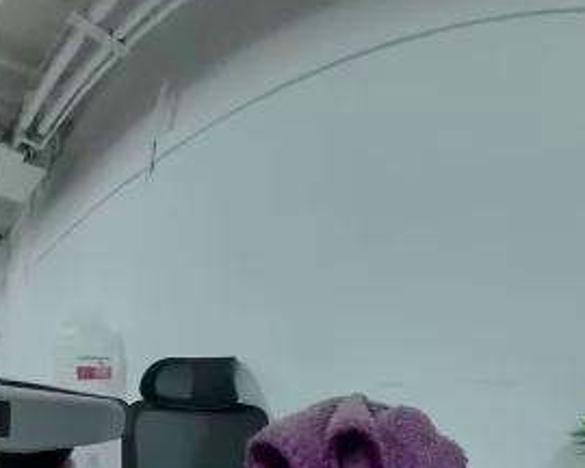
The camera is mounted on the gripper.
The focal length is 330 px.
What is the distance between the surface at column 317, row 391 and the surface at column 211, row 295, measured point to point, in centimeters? 54.6 centimeters
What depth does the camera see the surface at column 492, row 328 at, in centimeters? 59.6 centimeters
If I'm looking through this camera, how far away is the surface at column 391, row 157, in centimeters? 92.7 centimeters
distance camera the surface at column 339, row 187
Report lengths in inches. 39.0 inches
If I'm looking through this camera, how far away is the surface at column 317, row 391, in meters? 0.790 meters
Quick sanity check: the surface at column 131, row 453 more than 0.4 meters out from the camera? yes
